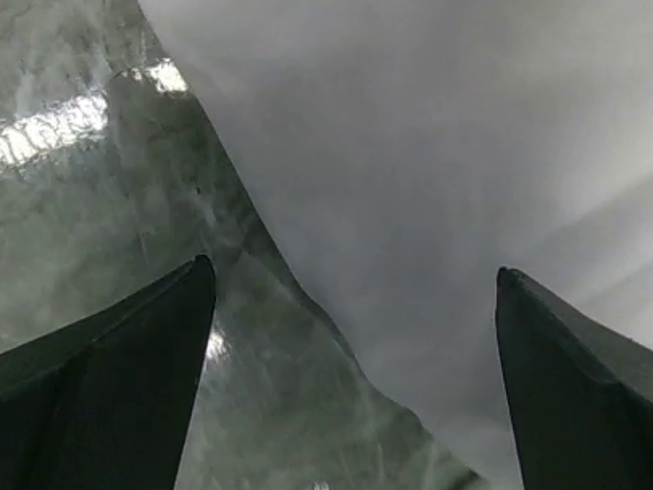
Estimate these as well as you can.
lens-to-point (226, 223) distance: 15.5 cm
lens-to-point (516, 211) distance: 16.2 cm
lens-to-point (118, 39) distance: 13.9 cm
